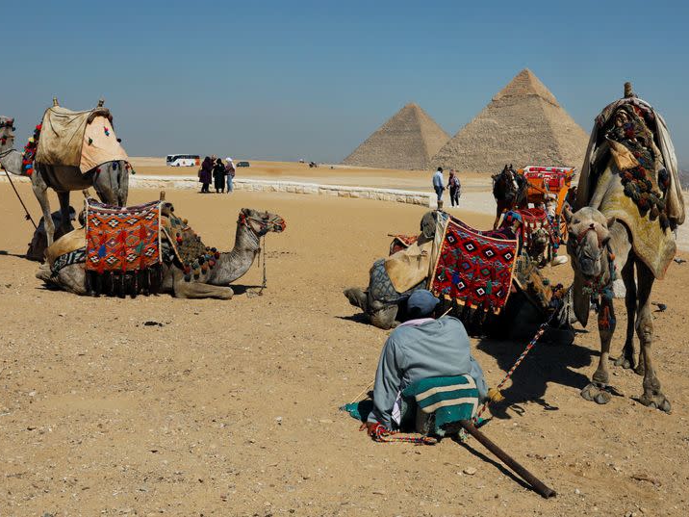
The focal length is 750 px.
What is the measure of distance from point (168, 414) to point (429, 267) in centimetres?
344

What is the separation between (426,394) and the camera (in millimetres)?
5174

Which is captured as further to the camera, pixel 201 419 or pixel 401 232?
pixel 401 232

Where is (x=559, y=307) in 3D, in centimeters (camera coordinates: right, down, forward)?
(230, 53, 802)

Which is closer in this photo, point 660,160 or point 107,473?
point 107,473

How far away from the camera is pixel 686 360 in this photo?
25.5 ft

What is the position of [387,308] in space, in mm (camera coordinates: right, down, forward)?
(472, 551, 8282)

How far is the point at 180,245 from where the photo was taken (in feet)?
31.1

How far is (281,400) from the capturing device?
6042 millimetres

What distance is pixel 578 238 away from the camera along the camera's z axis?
5.79 m

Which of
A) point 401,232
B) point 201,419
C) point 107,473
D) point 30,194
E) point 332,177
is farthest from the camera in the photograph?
point 332,177

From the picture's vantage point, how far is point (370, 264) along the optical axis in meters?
13.0

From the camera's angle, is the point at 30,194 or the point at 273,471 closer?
the point at 273,471

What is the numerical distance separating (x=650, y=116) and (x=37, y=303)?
6.91m

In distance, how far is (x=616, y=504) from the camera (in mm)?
4586

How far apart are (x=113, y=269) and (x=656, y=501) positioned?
6696 millimetres

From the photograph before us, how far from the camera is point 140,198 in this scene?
82.8 feet

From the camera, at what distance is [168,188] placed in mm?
31161

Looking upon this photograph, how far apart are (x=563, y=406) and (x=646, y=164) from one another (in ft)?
7.77

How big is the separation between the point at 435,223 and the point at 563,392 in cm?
231

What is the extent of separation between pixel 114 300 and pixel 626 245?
19.5ft

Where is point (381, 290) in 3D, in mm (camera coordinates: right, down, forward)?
(406, 347, 8228)

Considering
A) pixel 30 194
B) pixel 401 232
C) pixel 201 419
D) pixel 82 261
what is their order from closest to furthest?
pixel 201 419, pixel 82 261, pixel 401 232, pixel 30 194
